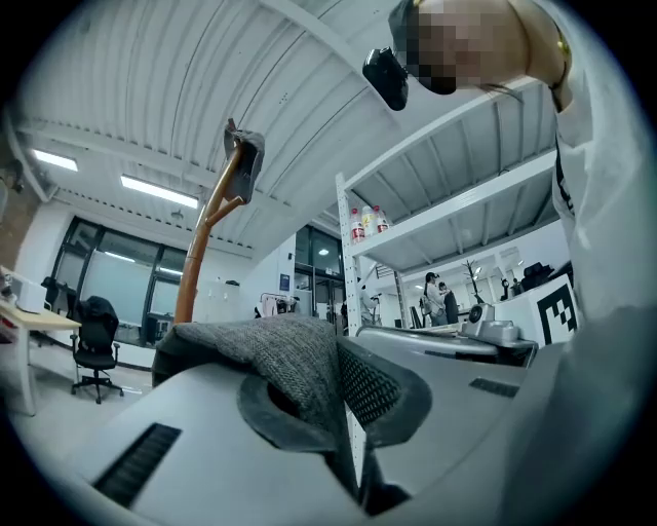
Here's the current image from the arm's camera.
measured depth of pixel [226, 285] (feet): 8.7
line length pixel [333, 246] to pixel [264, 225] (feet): 10.8
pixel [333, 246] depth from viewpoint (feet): 18.9
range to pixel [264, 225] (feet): 9.2
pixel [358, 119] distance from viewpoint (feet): 4.1
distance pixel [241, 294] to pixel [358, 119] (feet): 11.4
